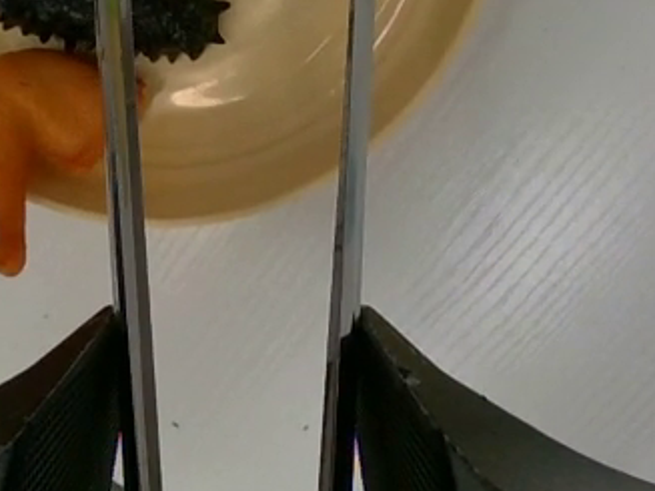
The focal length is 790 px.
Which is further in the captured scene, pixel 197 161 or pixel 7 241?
pixel 197 161

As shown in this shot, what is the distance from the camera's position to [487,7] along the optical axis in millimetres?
240

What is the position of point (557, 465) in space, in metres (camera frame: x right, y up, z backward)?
(0.023, -0.022, -0.082)

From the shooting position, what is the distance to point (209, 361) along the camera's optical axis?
0.275 meters

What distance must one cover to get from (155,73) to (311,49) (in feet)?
0.162

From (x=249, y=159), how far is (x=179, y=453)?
0.381ft

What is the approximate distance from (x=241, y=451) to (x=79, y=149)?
0.416 feet

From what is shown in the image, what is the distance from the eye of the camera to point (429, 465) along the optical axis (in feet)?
0.285

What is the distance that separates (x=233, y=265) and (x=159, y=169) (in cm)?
4.3

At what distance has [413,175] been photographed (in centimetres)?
25.5

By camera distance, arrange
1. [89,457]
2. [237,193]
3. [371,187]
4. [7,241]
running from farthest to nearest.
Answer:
[371,187] > [237,193] > [7,241] > [89,457]

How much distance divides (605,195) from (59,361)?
19.7cm

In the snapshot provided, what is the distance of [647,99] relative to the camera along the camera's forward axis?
0.814 feet

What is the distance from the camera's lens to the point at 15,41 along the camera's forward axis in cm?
23.6

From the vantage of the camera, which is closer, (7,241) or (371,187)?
(7,241)

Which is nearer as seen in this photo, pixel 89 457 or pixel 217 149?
pixel 89 457

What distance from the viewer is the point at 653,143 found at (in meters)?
0.252

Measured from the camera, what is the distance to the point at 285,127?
24.2 centimetres

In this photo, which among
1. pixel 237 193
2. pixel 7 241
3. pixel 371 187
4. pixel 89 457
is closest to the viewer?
pixel 89 457

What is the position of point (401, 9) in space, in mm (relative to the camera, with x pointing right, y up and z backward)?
(22, 70, -232)

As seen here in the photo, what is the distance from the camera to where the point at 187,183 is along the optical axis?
0.241 m

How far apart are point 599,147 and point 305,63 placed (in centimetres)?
9.6

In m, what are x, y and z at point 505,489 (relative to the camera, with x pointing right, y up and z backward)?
(0.016, -0.022, -0.072)
